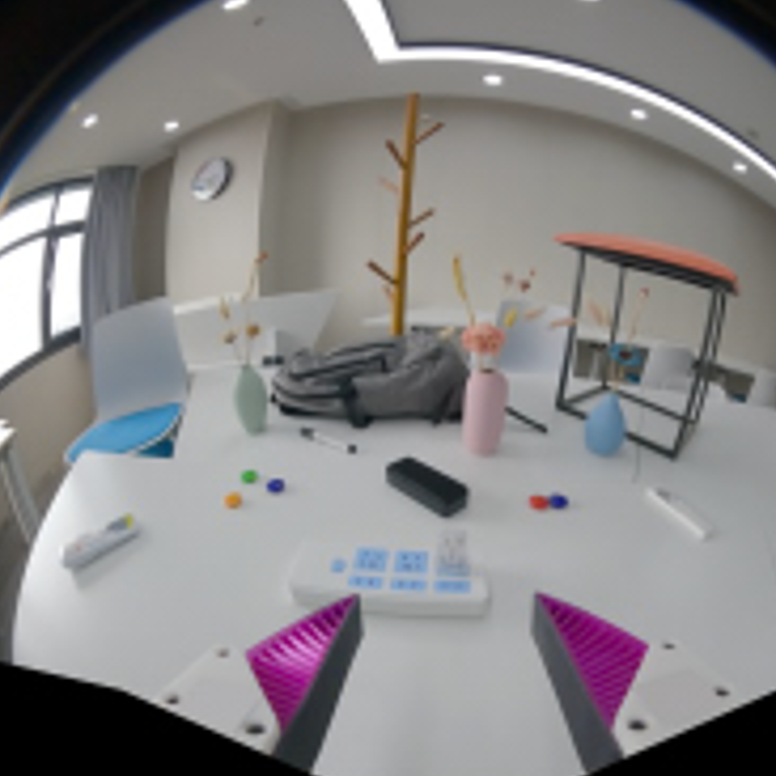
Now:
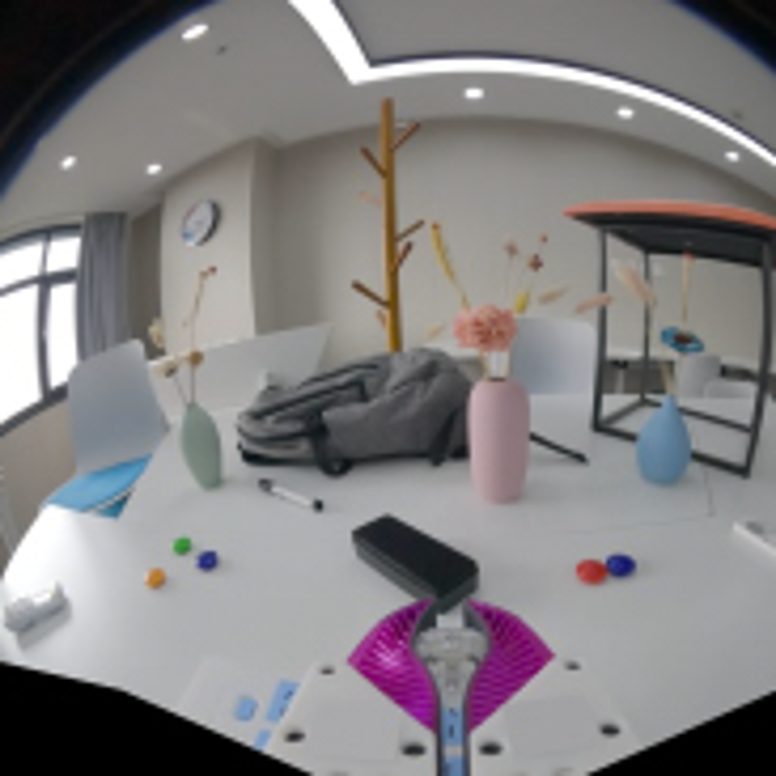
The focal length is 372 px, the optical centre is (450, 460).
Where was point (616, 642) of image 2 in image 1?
[550, 543]
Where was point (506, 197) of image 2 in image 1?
[509, 180]
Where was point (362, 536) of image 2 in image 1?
[394, 469]
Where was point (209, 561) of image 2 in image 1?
[278, 486]
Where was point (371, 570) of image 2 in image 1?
[397, 492]
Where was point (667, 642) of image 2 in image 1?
[582, 548]
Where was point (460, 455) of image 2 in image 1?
[454, 419]
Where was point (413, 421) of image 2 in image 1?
[421, 392]
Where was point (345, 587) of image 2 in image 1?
[382, 502]
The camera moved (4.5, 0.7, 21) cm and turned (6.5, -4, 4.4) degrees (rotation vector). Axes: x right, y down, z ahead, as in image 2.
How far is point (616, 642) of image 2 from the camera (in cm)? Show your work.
Match in image 1: (550, 543)
Lens distortion: too large to triangulate
Depth by eye ≈ 25.3 cm
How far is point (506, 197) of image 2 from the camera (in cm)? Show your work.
Match in image 1: (509, 180)
Lens distortion: too large to triangulate
Depth by eye ≈ 212.3 cm
